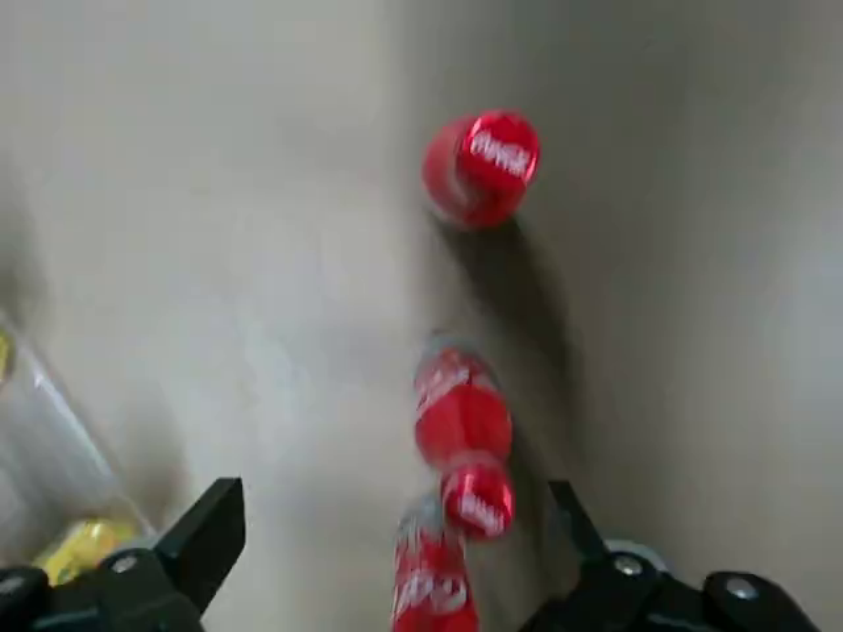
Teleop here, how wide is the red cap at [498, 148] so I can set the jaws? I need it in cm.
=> about 2.7 centimetres
